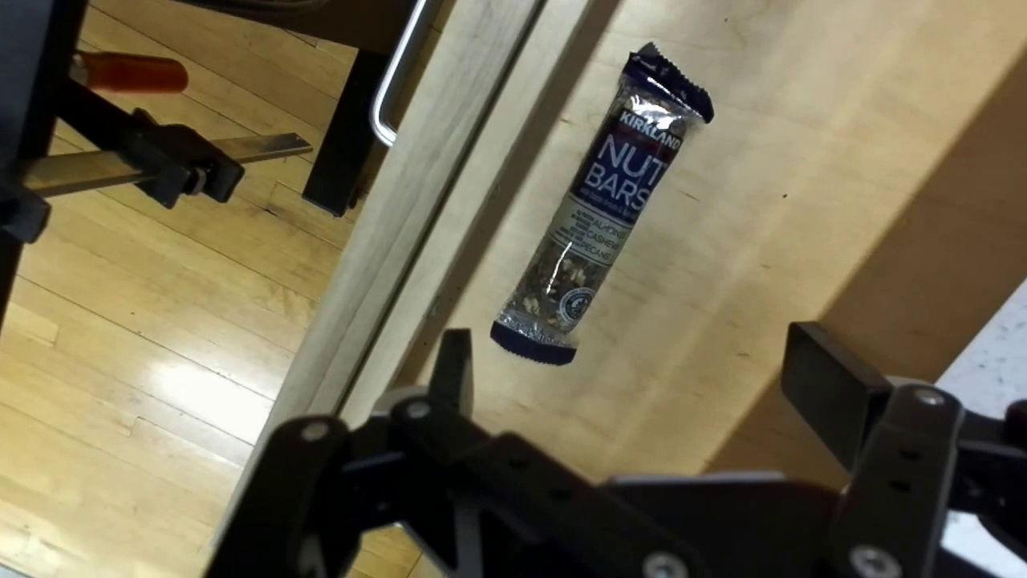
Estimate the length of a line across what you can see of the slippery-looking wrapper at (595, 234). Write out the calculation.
Actual size ~ 15.7 cm
Edge pixels: (532, 359), (679, 70)
Size in the image = sqrt((679 - 532)**2 + (359 - 70)**2) = 324 px
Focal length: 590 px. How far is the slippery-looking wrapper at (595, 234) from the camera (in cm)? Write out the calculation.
Depth = focal length * actual size / size in the image = 590 * 15.7 / 324 = 28.6 cm
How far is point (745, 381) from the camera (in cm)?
31.3
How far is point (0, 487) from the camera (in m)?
1.256
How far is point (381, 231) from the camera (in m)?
0.190
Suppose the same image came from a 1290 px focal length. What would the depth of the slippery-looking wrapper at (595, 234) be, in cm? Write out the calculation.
Depth = focal length * actual size / size in the image = 1290 * 15.7 / 324 = 62.5 cm
